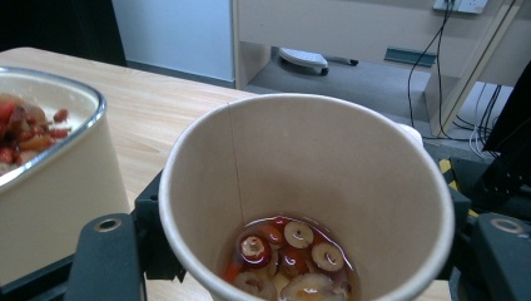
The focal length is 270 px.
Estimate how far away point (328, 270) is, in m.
0.10
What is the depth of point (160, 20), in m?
1.60
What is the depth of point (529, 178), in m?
1.06
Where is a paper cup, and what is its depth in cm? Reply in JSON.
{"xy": [306, 193], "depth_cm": 12.9}
